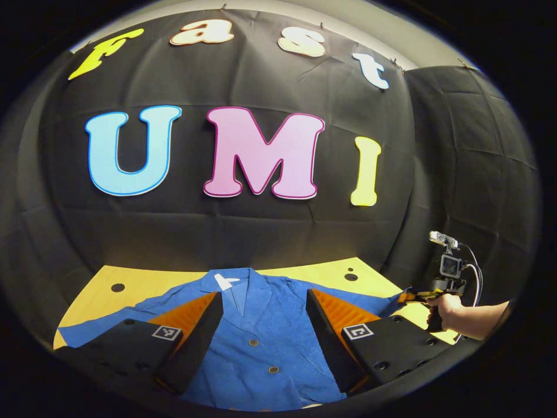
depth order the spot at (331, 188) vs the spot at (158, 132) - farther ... spot at (331, 188)
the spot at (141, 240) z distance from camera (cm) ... 51.7
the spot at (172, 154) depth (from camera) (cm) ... 46.9
